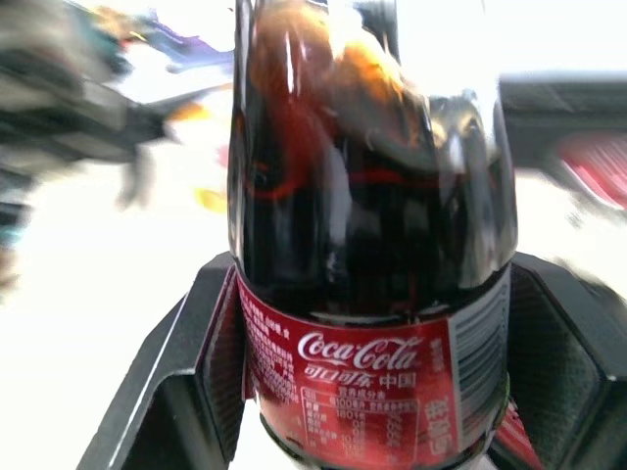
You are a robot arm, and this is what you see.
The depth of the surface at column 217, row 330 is 6.2 centimetres.
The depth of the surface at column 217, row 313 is 6.5 centimetres.
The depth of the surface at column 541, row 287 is 6.6 centimetres.
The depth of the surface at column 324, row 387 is 6.0 centimetres.
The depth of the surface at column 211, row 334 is 6.2 centimetres.
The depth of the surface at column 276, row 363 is 6.4 centimetres.
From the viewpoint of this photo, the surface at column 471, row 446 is 6.6 centimetres away.
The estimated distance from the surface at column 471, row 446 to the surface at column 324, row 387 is 2.9 centimetres.
